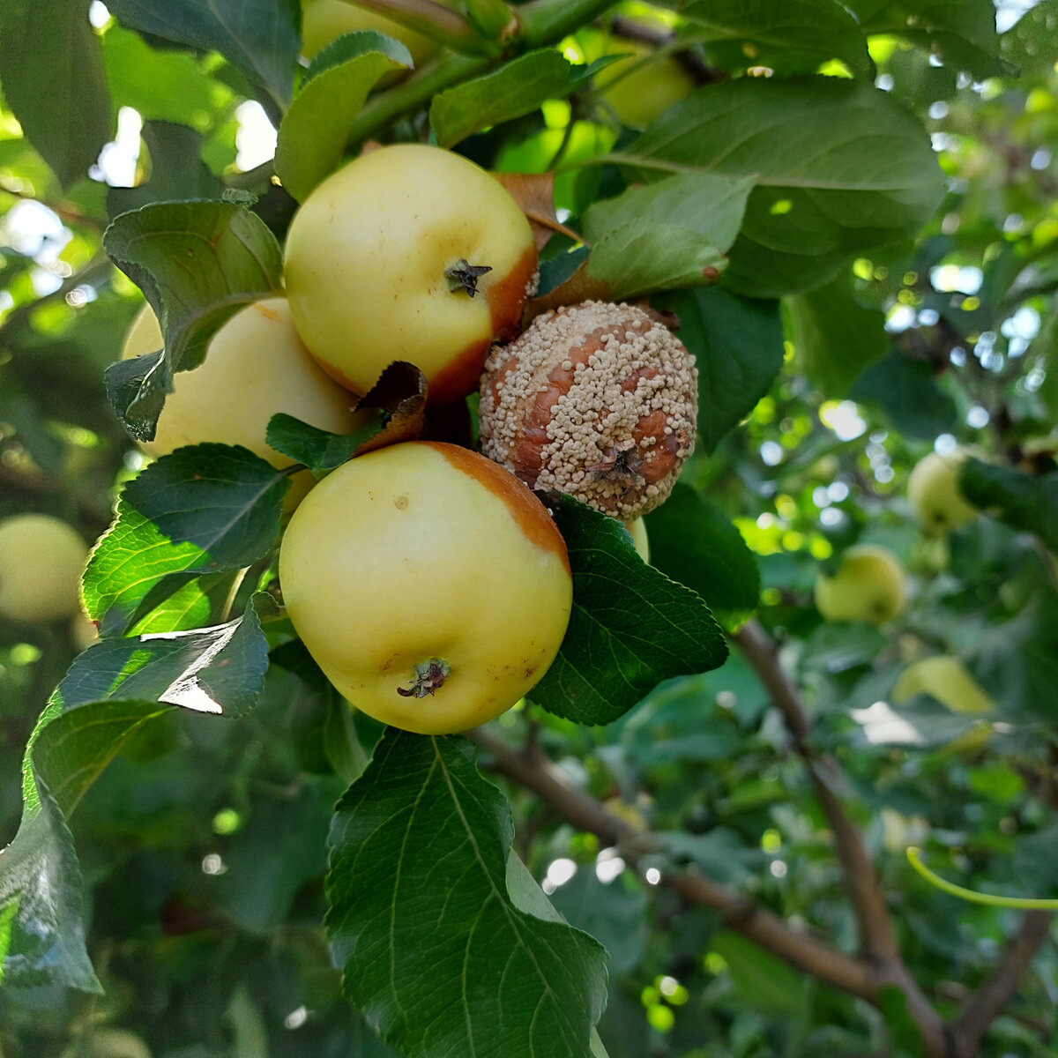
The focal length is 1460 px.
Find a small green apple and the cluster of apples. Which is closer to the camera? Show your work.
Small green apple: at (863, 586), depth: about 80.2 cm
Cluster of apples: at (435, 512), depth: about 29.5 cm
Comparison: 29.5 < 80.2
Closer: cluster of apples
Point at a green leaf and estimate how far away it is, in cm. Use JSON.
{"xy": [800, 173], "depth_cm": 38.5}
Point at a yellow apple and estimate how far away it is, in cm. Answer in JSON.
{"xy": [428, 585], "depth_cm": 29.0}
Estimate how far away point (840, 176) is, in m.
0.38
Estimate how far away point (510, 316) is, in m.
0.33
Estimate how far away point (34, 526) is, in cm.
54.3
